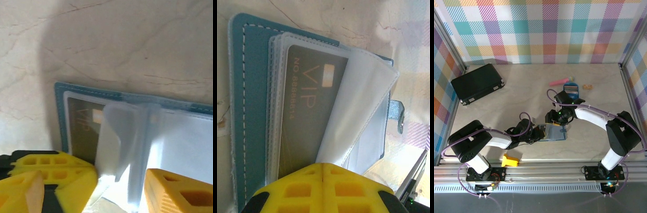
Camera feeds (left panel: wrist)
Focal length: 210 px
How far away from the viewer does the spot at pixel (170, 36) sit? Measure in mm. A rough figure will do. approximately 119 mm
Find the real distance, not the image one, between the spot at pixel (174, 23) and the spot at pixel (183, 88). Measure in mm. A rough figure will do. approximately 37 mm
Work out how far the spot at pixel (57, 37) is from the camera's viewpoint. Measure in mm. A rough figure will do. approximately 154 mm
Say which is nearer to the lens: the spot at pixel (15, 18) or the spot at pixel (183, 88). the spot at pixel (183, 88)
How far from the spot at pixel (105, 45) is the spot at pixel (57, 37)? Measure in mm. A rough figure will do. approximately 41 mm
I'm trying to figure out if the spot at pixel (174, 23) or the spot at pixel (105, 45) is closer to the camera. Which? the spot at pixel (174, 23)
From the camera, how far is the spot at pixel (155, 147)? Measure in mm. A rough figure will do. approximately 138 mm
